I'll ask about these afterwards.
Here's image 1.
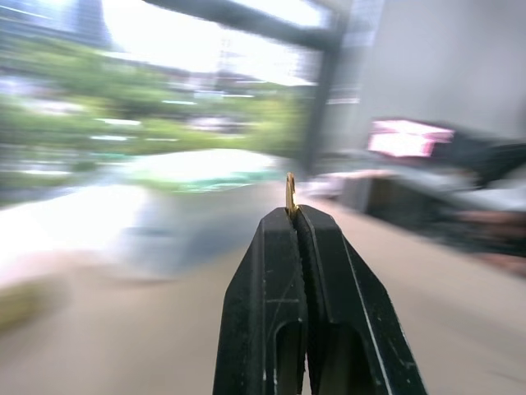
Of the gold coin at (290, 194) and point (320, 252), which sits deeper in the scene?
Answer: Of the gold coin at (290, 194) and point (320, 252), the one with the larger depth is the gold coin at (290, 194).
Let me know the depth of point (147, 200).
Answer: In camera coordinates, point (147, 200) has a depth of 15.7 inches.
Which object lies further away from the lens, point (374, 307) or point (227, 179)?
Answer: Out of point (374, 307) and point (227, 179), the one further from the camera is point (227, 179).
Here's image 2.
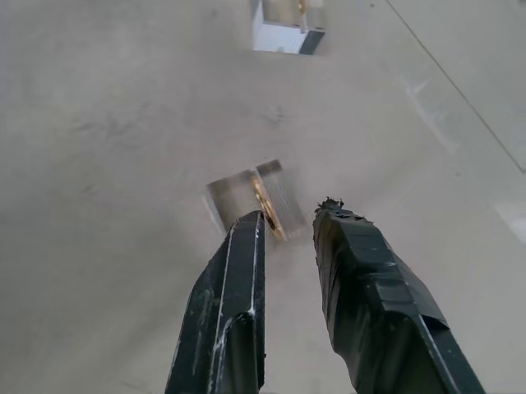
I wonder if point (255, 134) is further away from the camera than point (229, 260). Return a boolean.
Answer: true
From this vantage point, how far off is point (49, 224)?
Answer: The distance between the camera and point (49, 224) comes out to 4.1 inches.
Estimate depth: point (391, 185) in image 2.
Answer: The photo places point (391, 185) in image 2 at a depth of 5.5 inches.
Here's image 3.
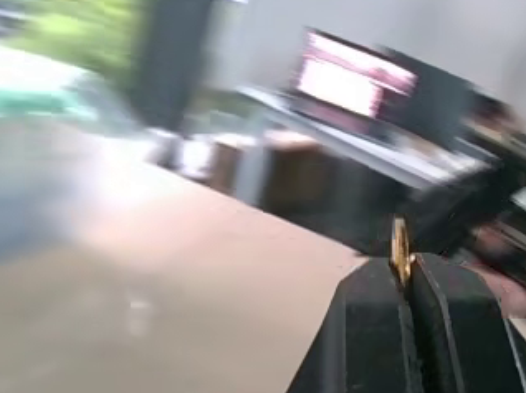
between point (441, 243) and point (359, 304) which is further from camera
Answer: Checking point (441, 243) against point (359, 304), the farther from the camera turns out to be point (441, 243).
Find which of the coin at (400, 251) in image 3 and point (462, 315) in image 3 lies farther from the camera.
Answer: Between the coin at (400, 251) in image 3 and point (462, 315) in image 3, the more distant from the lens is the coin at (400, 251) in image 3.
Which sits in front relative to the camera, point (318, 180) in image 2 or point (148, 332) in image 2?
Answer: When point (318, 180) in image 2 and point (148, 332) in image 2 are compared by distance to the camera, the closer is point (148, 332) in image 2.
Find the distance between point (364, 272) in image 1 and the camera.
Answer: Seen from the camera, point (364, 272) in image 1 lies at a depth of 2.6 inches.
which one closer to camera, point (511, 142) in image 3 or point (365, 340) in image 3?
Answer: Of point (511, 142) in image 3 and point (365, 340) in image 3, nearest the camera position is point (365, 340) in image 3.
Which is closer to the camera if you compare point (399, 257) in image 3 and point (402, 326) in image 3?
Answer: Between point (399, 257) in image 3 and point (402, 326) in image 3, the one closer to the camera is point (402, 326) in image 3.
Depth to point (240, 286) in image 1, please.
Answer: Point (240, 286) in image 1 has a depth from the camera of 2.6 inches.
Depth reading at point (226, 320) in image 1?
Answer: Measured from the camera, point (226, 320) in image 1 is 2.4 inches away.
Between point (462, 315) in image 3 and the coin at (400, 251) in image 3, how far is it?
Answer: The straight-line distance between the coin at (400, 251) in image 3 and point (462, 315) in image 3 is 0.9 inches.
